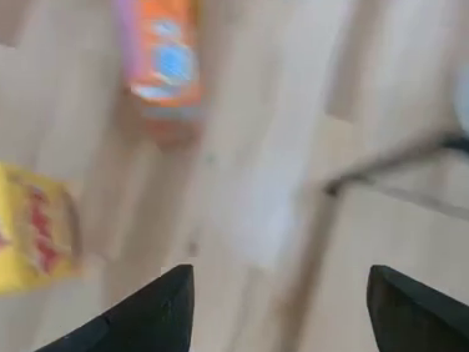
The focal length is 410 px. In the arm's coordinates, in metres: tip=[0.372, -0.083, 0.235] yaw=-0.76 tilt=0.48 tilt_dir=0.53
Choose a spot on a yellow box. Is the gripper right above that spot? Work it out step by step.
Yellow box: at (5, 231)
Going straight down, the gripper lands at: (215, 263)
Error right in the picture ≈ -0.123 m
Error up in the picture ≈ 0.019 m
Picture right, in the arm's axes = (cos(yaw), sin(yaw)) = (cos(-0.76), sin(-0.76)) = (0.725, -0.689)
Picture up, in the arm's axes = (-sin(yaw), cos(yaw)) = (0.689, 0.725)
Move = error right × picture right + error up × picture up = -0.123 × (0.725, -0.689) + 0.019 × (0.689, 0.725) = (-0.076, 0.099) m
Target = tip + move = (0.372, -0.083) + (-0.076, 0.099) = (0.296, 0.016) m
Length of the move = √((-0.076)² + 0.099²) = 0.125 m
Lined up (within 0.02 m)? 0.125 ≥ 0.02, so no
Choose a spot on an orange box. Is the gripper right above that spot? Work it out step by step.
Orange box: at (160, 55)
Going straight down, the gripper lands at: (215, 263)
Error right in the picture ≈ -0.042 m
Error up in the picture ≈ 0.120 m
Picture right, in the arm's axes = (cos(yaw), sin(yaw)) = (cos(-0.76), sin(-0.76)) = (0.725, -0.689)
Picture up, in the arm's axes = (-sin(yaw), cos(yaw)) = (0.689, 0.725)
Move = error right × picture right + error up × picture up = -0.042 × (0.725, -0.689) + 0.120 × (0.689, 0.725) = (0.052, 0.116) m
Target = tip + move = (0.372, -0.083) + (0.052, 0.116) = (0.424, 0.033) m
Length of the move = √(0.052² + 0.116²) = 0.127 m
Lined up (within 0.02 m)? 0.127 ≥ 0.02, so no
